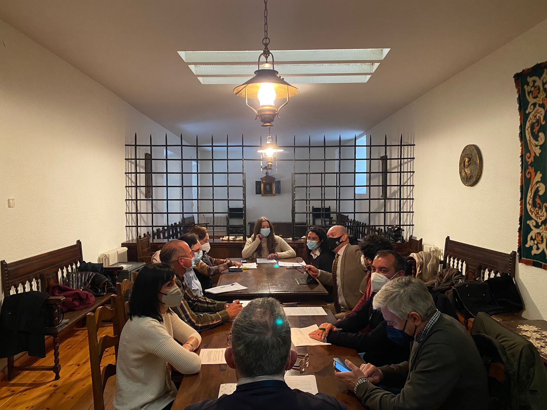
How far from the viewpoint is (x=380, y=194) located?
28.9 ft

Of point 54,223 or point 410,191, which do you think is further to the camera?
point 410,191

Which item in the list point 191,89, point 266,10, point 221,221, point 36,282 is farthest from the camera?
point 221,221

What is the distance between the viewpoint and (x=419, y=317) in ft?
5.55

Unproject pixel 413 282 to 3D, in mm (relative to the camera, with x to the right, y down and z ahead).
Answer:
(650, 358, 1763)

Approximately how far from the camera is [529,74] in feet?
11.6

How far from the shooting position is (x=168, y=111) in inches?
282

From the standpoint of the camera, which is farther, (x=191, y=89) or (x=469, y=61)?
(x=191, y=89)

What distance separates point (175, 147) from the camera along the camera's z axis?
11.1 meters

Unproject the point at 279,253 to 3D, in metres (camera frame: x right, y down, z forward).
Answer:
(0.08, 0.66, 5.16)

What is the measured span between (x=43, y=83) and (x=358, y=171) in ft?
28.3

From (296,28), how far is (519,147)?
2.49 metres

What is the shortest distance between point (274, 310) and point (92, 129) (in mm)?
4808

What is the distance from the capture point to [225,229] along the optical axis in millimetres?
13992

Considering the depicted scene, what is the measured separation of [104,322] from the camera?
4734 mm

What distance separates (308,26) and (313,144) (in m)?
9.15

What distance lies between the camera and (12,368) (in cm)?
331

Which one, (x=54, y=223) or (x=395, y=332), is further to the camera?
(x=54, y=223)

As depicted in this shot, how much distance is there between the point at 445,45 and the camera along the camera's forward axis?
399 cm

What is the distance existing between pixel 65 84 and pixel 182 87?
5.09ft

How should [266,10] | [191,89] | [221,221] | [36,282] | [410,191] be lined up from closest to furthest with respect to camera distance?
[266,10] < [36,282] < [191,89] < [410,191] < [221,221]

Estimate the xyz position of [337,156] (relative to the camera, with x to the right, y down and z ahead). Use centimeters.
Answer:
(233, -178, 1376)

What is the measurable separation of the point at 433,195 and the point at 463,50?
2.33 m
